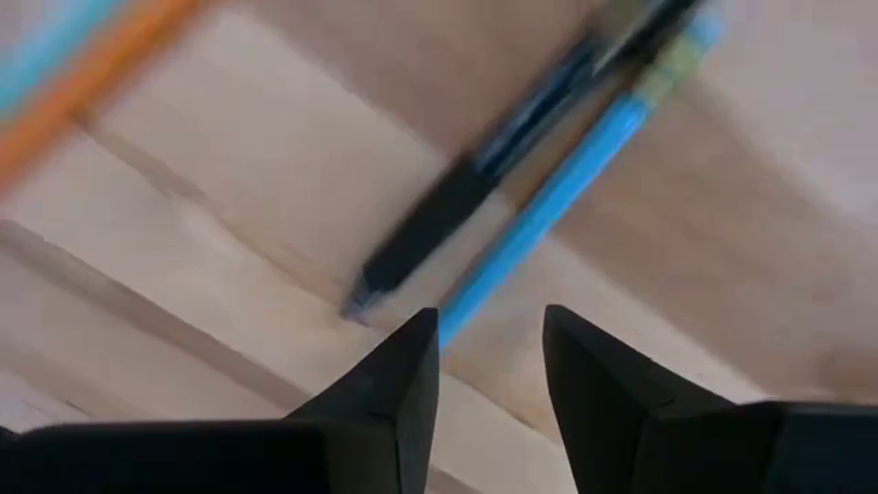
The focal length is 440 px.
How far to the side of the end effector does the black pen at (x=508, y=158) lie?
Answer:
right by 0.003m
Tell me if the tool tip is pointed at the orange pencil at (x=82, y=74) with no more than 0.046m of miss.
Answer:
no
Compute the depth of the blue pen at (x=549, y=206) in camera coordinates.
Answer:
0.101m
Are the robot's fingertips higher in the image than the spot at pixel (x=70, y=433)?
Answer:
yes
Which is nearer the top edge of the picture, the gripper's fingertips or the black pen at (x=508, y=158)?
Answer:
the black pen at (x=508, y=158)
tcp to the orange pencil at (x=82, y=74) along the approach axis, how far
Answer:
0.013m
